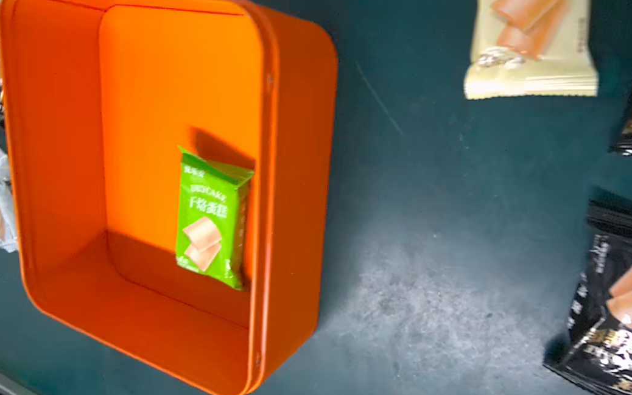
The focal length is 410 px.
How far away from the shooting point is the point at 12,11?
0.265m

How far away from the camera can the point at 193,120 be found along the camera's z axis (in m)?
0.283

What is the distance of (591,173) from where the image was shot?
0.170 meters

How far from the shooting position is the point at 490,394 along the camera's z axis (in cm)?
21.1

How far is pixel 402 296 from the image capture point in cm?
22.9

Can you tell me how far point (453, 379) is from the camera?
22.1 cm

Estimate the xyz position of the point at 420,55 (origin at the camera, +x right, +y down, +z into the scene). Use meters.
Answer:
(0.054, -0.067, 0.203)

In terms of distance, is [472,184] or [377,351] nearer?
[472,184]

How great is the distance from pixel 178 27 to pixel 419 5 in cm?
15.9

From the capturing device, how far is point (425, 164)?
210mm

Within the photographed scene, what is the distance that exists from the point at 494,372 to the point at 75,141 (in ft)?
0.997

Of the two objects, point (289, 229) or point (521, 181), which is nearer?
point (521, 181)

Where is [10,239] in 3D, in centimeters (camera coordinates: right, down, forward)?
(-25.4, 3.4, 38.8)

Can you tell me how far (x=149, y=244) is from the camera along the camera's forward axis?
0.322 m

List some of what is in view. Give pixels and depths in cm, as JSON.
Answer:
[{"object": "orange storage box", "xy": [290, 161], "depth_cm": 20.3}]

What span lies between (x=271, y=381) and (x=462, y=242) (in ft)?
0.551

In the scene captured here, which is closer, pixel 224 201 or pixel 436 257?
pixel 436 257

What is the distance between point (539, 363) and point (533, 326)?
19 millimetres
